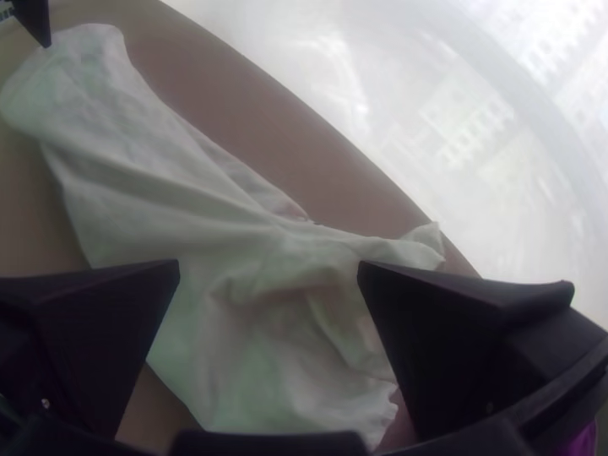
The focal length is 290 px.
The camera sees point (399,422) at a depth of 9 in.
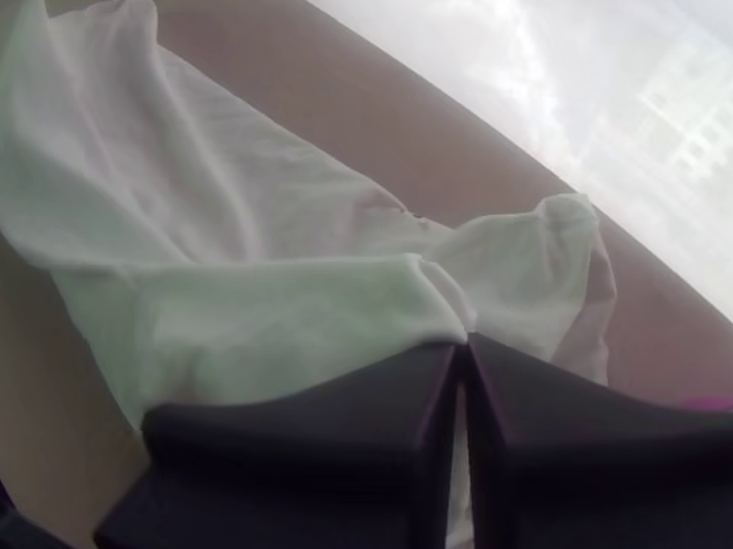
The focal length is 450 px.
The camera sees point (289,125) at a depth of 14 in.
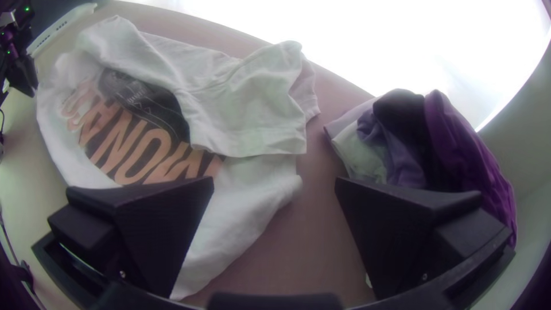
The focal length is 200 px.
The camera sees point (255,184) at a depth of 10 in.
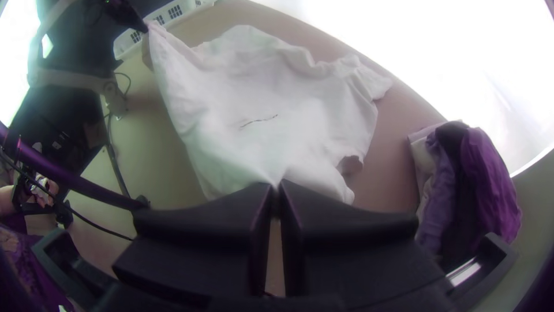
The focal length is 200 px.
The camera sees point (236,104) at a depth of 17 in.
